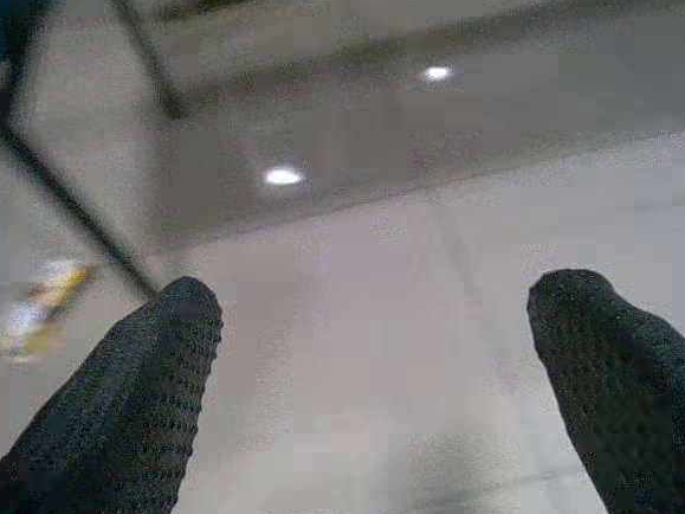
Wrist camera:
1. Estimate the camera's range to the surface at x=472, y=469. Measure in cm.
About 69.8 cm.
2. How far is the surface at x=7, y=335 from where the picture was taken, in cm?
Close to 90.8 cm.
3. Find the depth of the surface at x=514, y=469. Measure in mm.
It's about 691 mm away.
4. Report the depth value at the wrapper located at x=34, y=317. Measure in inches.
Maybe 36.0 in.
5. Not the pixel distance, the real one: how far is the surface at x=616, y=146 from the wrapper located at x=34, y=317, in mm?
approx 1181 mm
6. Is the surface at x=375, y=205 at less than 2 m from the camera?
yes
